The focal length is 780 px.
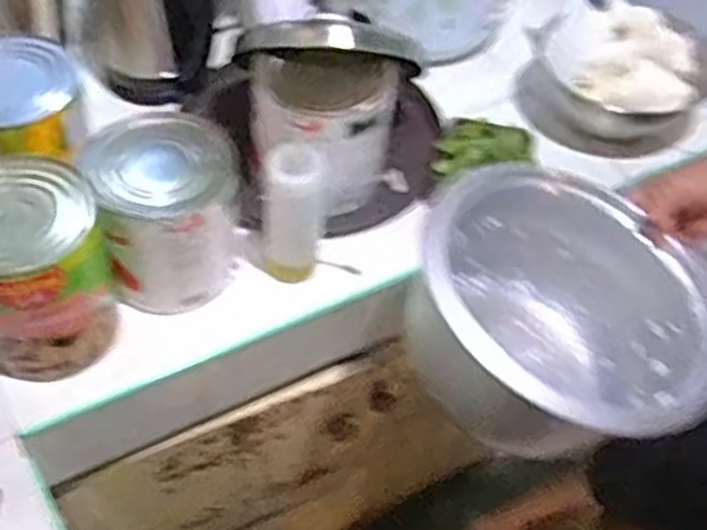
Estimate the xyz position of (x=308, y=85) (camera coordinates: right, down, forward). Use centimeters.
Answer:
(-6.0, -20.5, 96.9)

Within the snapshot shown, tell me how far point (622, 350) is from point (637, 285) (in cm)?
6.5

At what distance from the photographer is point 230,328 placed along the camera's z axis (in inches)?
34.90

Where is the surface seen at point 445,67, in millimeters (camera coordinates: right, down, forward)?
(117, -262, 1171)

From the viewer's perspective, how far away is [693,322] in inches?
29.91

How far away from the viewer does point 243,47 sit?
1005 mm

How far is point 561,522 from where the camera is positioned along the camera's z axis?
1507mm

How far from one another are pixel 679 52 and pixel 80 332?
2.714 feet

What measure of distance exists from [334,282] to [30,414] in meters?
0.367

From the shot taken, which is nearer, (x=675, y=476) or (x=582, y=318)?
(x=582, y=318)

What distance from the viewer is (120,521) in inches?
43.25

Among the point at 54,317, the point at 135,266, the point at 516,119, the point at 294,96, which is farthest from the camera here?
the point at 516,119

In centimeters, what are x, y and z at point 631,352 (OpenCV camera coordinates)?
(26.5, 9.1, 81.1)

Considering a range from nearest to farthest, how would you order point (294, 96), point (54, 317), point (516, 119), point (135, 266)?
point (54, 317)
point (135, 266)
point (294, 96)
point (516, 119)

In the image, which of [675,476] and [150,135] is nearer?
[150,135]

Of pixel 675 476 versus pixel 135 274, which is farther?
pixel 675 476

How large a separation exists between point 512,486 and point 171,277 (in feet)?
3.156

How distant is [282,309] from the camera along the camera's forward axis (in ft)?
2.965

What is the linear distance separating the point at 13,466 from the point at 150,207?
0.285 metres

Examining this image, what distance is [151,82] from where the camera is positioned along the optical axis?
1.108 metres

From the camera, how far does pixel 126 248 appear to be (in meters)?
0.778

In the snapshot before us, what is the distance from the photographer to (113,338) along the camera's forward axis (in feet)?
2.708

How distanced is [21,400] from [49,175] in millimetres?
235
